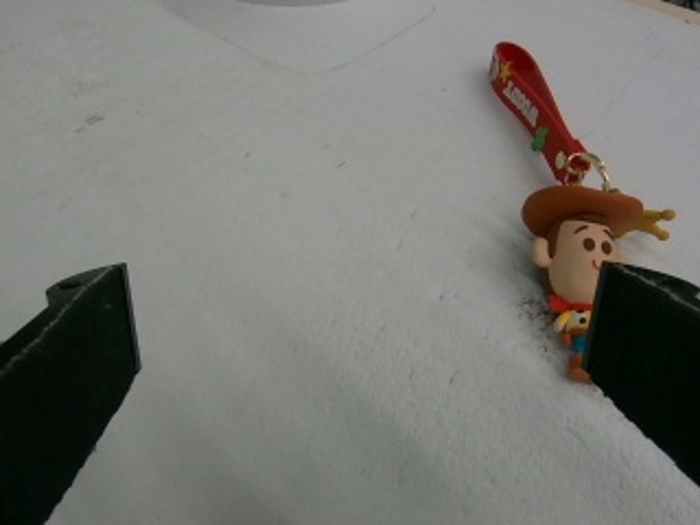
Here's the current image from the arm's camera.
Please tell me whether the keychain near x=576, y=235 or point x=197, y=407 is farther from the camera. The keychain near x=576, y=235, it's more distant.
